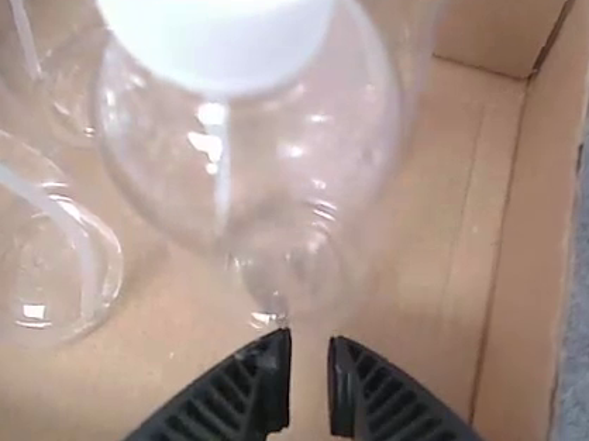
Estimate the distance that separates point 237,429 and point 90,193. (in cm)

10.5 centimetres

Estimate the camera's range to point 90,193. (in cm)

18.4 centimetres

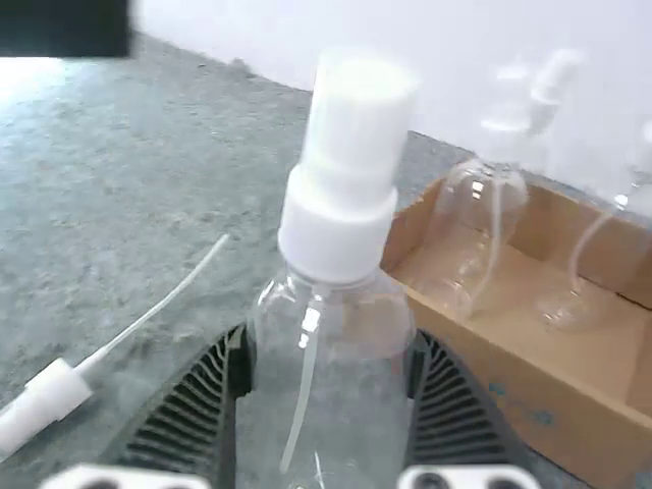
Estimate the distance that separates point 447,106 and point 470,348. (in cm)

31.6 centimetres

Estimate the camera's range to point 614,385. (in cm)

25.9 centimetres

